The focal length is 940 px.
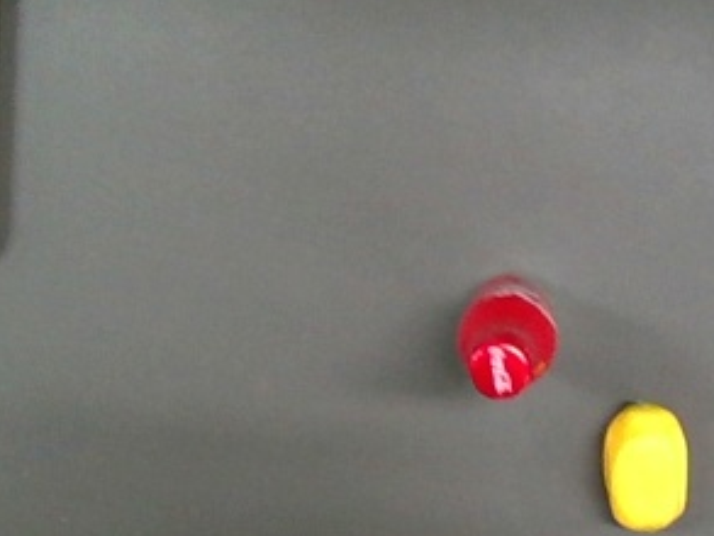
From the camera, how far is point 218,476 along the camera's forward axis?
62.6 cm

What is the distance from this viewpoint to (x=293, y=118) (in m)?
0.60

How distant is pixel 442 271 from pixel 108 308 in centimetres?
21.4

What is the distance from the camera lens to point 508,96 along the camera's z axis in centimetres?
57.2

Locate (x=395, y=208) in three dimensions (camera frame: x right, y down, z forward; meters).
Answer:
(0.026, -0.036, 0.590)

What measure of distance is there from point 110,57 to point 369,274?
204 mm

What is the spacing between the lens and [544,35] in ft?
1.86

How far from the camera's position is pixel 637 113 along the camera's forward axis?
1.834 feet

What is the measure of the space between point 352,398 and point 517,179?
0.17 meters

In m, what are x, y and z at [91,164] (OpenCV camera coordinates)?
(-0.161, -0.063, 0.622)

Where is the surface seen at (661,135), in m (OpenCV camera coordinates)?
(0.185, -0.081, 0.557)

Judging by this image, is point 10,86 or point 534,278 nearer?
point 534,278

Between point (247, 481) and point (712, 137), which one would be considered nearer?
point (712, 137)

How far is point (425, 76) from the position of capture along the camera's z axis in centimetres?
58.0

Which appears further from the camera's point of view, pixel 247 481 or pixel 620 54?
pixel 247 481

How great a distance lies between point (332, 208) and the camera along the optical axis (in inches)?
23.53

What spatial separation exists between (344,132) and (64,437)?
0.27 metres

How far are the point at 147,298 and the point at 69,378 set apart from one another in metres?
0.07

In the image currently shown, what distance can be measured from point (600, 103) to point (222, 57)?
23.1 centimetres

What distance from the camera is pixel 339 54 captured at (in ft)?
1.93

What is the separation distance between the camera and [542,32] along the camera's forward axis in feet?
1.86
